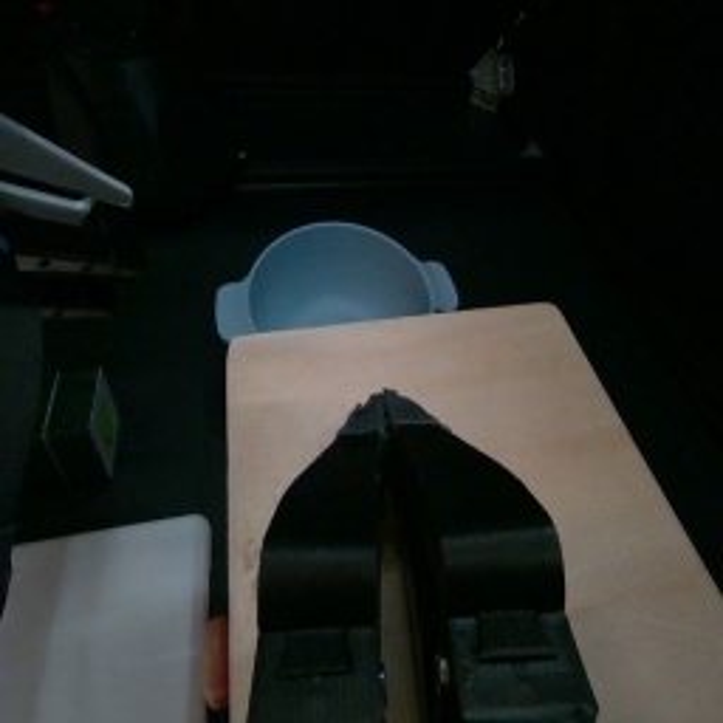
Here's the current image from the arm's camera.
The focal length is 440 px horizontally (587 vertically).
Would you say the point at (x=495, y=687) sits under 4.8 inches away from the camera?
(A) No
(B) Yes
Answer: (B) Yes
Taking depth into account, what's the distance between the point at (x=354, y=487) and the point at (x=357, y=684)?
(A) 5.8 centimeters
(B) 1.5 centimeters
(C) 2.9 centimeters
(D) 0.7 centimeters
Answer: (C) 2.9 centimeters
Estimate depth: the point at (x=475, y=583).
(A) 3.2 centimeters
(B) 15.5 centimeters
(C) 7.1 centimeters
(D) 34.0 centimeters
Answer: (C) 7.1 centimeters
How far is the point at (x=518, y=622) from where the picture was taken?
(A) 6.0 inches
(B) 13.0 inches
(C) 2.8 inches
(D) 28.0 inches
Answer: (C) 2.8 inches
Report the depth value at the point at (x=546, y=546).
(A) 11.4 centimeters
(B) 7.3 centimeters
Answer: (B) 7.3 centimeters
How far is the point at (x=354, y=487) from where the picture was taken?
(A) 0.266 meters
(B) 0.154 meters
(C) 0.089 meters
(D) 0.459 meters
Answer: (C) 0.089 meters
